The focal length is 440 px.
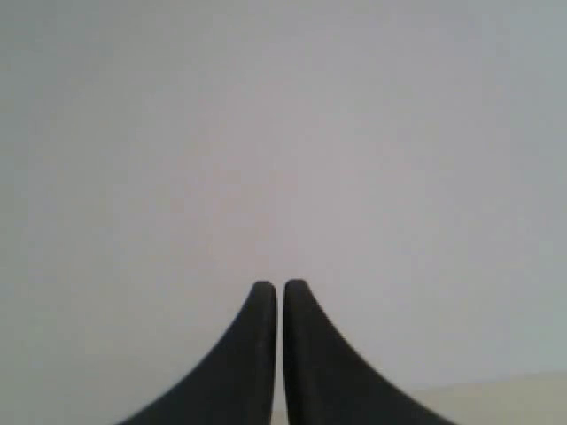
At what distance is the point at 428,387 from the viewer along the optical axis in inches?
29.47

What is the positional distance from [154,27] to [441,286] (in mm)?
610

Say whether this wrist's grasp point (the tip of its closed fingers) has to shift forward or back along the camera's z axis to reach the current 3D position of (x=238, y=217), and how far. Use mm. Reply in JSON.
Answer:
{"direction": "forward", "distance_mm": 586}

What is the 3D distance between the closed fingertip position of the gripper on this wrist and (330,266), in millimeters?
613

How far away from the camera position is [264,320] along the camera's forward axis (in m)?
0.09

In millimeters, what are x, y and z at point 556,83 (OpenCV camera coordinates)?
(415, -167, 666)

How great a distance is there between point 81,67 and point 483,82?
0.61 metres

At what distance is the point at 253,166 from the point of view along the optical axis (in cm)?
69.1

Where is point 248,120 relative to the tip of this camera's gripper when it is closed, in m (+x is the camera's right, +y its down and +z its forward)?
(-0.052, -0.146, 0.559)

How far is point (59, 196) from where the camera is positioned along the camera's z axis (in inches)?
27.61

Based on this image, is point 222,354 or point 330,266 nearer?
point 222,354

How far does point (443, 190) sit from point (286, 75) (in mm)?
306

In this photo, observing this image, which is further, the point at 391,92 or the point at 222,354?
the point at 391,92

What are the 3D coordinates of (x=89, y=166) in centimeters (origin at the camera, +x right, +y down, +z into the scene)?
(-30.3, -4.3, 69.2)

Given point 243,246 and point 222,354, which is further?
point 243,246

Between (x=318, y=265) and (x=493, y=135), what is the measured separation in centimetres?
34.0

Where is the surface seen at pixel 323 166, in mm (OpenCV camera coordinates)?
(66, -43, 691)

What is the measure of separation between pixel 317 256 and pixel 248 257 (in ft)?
0.37

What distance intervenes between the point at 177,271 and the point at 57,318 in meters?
0.22

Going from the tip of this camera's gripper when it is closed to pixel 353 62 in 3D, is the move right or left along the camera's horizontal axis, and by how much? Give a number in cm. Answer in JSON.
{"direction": "right", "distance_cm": 11.0}

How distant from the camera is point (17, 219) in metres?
0.71

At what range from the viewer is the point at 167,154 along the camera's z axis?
2.257 feet

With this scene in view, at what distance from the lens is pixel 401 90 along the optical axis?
2.209 ft

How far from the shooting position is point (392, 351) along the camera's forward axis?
75.2cm

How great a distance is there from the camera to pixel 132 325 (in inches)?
28.84
